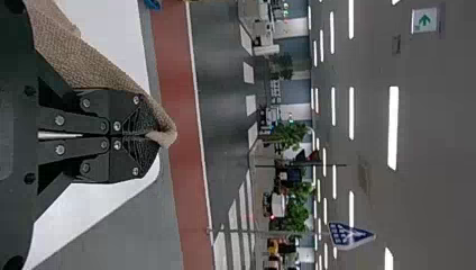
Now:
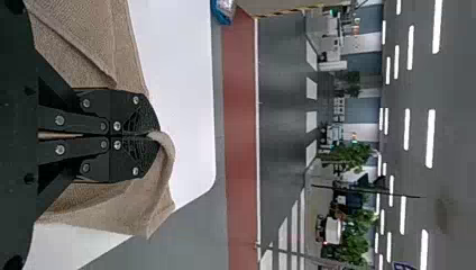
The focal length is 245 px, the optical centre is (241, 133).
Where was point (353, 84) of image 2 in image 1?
[286, 67]
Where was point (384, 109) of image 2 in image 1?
[314, 89]
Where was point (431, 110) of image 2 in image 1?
[351, 88]
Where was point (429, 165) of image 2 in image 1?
[351, 137]
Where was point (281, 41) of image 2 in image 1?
[215, 25]
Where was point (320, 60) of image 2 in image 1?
[255, 44]
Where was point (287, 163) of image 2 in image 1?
[231, 147]
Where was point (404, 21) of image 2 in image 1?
[325, 8]
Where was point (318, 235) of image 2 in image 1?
[265, 211]
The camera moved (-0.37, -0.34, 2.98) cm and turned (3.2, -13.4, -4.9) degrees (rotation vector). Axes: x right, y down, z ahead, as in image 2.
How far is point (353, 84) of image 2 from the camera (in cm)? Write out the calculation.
Same point in image 1: (286, 67)
Lens distortion: small
Without the rotation = (286, 67) rotated by (-3.2, 13.4, 4.9) degrees = (353, 84)
Shift in x = 353 − 353 = 0 px, too small to triangulate
Depth by eye ≈ 1374.4 cm
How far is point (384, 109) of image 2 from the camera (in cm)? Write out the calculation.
Same point in image 1: (314, 89)
Lens distortion: small
Without the rotation = (314, 89) rotated by (-3.2, 13.4, 4.9) degrees = (385, 109)
Shift in x = 385 − 384 = 1 px, too small to triangulate
Depth by eye ≈ 1204.9 cm
